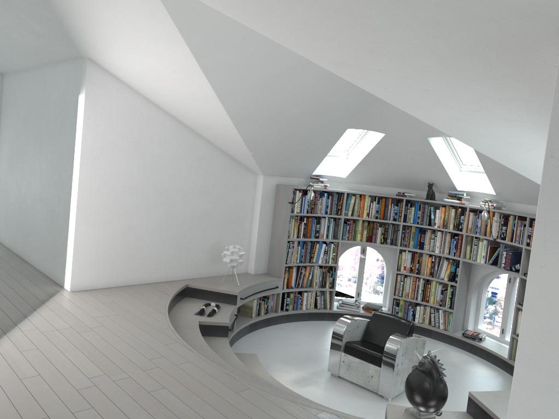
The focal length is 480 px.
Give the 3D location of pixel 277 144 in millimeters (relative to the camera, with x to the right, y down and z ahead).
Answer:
(-32, -653, 6228)

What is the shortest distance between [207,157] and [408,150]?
2813mm

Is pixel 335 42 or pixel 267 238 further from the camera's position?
pixel 267 238

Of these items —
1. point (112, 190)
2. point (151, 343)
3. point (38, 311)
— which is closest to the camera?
point (151, 343)

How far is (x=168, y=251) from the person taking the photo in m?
6.26

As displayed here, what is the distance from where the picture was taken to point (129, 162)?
5.75 metres

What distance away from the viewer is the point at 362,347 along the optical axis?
539cm

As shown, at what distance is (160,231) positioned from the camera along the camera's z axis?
6.15 meters

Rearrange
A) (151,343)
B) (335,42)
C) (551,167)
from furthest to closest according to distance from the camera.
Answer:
(151,343), (335,42), (551,167)

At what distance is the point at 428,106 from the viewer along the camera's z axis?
3.37 m

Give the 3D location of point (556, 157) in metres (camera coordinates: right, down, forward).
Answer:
(1.28, -0.17, 2.23)

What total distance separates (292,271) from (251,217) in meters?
1.04

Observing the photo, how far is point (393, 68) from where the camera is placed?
3.10 meters

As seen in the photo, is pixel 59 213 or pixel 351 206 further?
pixel 351 206

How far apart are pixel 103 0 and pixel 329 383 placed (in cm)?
442

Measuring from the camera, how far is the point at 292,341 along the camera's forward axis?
6.55m

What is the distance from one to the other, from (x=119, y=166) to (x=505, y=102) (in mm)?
4241

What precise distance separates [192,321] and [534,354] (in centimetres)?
388

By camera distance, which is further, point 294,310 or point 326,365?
point 294,310

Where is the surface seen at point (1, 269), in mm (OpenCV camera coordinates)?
(-3481, 930, 6056)

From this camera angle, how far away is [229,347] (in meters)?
5.23

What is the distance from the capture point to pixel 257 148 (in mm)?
6168

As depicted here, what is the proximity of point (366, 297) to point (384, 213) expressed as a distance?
58.4ft
